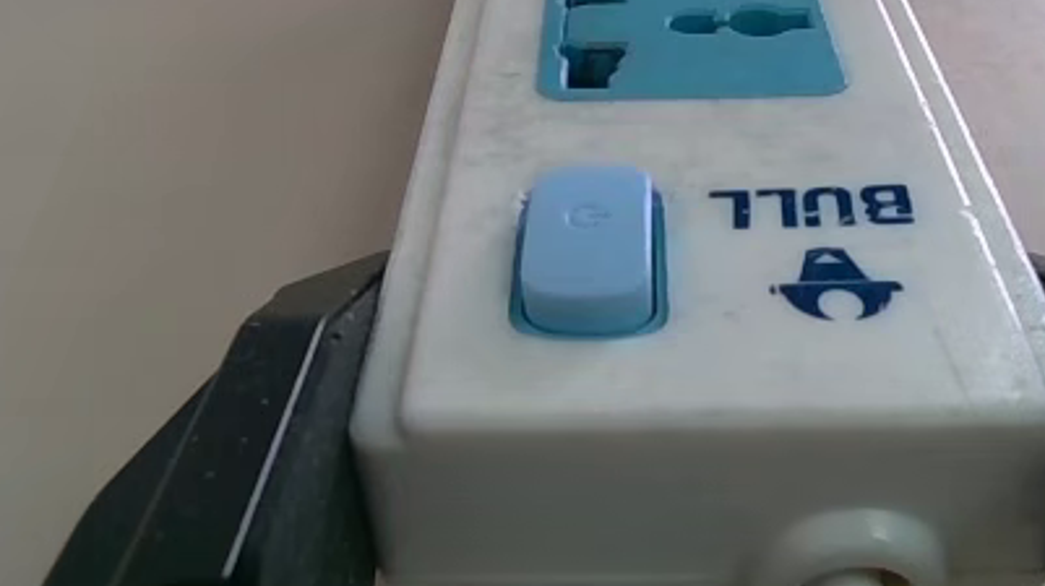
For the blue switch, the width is 11mm.
